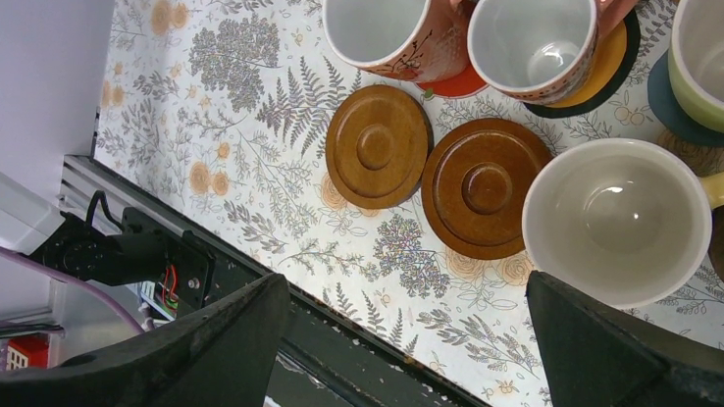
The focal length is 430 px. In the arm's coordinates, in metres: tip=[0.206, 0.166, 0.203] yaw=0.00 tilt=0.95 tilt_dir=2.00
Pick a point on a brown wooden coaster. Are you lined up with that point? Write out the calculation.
Brown wooden coaster: pixel (490, 157)
Spot straight below the gripper: (542, 240)
Offset right in the image ≈ -0.037 m
Offset up in the image ≈ 0.064 m
Image right, in the arm's axes = (cos(yaw), sin(yaw)) = (cos(0.00), sin(0.00)) = (1.000, 0.000)
Image up, in the arm's axes = (-sin(yaw), cos(yaw)) = (0.000, 1.000)
Move = offset right × image right + offset up × image up = -0.037 × (1.000, 0.000) + 0.064 × (0.000, 1.000) = (-0.037, 0.064) m
New position = tip + move = (0.206, 0.166) + (-0.037, 0.064) = (0.169, 0.230) m
Length of the move = √((-0.037)² + 0.064²) = 0.074 m
Lined up (within 0.02 m)? 0.074 ≥ 0.02, so no
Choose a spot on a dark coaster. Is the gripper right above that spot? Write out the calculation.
Dark coaster: pixel (596, 101)
Spot straight below the gripper: (542, 240)
Offset right in the image ≈ 0.038 m
Offset up in the image ≈ 0.099 m
Image right, in the arm's axes = (cos(yaw), sin(yaw)) = (cos(0.00), sin(0.00)) = (1.000, 0.000)
Image up, in the arm's axes = (-sin(yaw), cos(yaw)) = (0.000, 1.000)
Move = offset right × image right + offset up × image up = 0.038 × (1.000, 0.000) + 0.099 × (0.000, 1.000) = (0.038, 0.099) m
New position = tip + move = (0.206, 0.166) + (0.038, 0.099) = (0.244, 0.265) m
Length of the move = √(0.038² + 0.099²) = 0.106 m
Lined up (within 0.02 m)? 0.106 ≥ 0.02, so no
